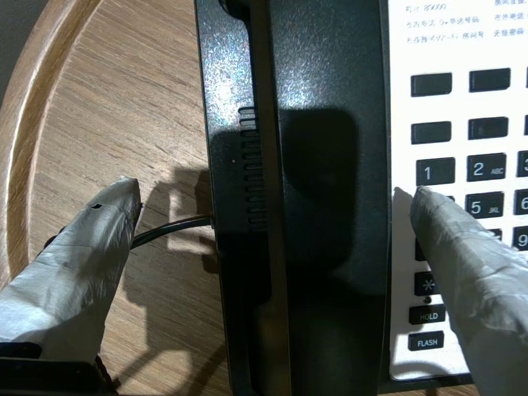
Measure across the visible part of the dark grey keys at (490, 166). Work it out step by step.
True size: about 1.6 cm
Endpoints: (467, 168), (505, 166)
Size in the image = sqrt((505 - 467)^2 + (168 - 166)^2) = 38 px
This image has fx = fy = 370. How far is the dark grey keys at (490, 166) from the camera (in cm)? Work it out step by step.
Distance = focal length * true size / size in the image = 370 * 1.6 / 38 = 15.6 cm
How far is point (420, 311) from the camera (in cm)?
15.7
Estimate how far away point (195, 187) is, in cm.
17.7
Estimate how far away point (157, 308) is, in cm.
19.0
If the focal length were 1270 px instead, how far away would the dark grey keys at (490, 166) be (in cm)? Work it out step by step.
Distance = focal length * true size / size in the image = 1270 * 1.6 / 38 = 53.5 cm
